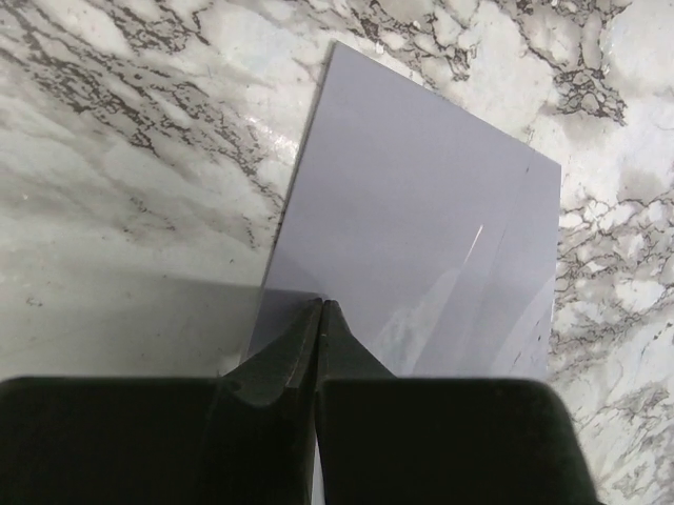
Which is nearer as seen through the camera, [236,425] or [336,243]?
[236,425]

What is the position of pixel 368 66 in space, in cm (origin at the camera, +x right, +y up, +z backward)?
(0.9, 6.4, -13.7)

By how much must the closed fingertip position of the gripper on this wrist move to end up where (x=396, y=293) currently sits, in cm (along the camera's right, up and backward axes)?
(3.0, 0.4, -2.2)

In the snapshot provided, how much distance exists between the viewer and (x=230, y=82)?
0.384 ft

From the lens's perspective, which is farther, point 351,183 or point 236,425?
point 351,183

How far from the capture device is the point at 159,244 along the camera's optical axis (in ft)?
0.394

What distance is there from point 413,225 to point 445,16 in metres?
0.077

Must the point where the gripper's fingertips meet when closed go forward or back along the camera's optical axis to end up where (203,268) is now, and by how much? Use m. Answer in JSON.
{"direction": "back", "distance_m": 0.021}

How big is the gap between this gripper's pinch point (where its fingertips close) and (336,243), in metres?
0.025

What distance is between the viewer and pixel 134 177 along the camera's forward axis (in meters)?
0.112

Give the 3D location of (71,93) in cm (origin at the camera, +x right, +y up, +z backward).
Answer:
(-6.6, 4.0, -10.0)

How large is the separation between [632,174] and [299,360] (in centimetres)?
24.8

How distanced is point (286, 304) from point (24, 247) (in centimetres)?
7.7

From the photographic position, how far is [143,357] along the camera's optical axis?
127 millimetres

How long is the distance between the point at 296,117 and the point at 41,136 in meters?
0.068

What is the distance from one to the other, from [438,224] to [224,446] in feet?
0.480

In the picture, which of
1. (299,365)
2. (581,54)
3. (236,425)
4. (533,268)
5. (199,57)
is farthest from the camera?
(533,268)

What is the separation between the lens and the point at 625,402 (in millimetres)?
339

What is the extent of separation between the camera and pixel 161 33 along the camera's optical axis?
105 mm

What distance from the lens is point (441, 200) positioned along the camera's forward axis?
170mm

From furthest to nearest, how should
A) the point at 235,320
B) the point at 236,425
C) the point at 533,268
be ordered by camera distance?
1. the point at 533,268
2. the point at 235,320
3. the point at 236,425

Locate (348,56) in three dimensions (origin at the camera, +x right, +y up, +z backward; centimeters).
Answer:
(0.2, 6.5, -13.3)

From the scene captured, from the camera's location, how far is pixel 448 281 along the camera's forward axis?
186 mm

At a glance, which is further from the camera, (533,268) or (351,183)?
(533,268)

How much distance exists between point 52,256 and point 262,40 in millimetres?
83

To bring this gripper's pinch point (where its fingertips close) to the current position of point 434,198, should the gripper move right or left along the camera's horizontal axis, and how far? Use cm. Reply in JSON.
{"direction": "right", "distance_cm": 4.5}

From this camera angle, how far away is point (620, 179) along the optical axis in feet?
0.776
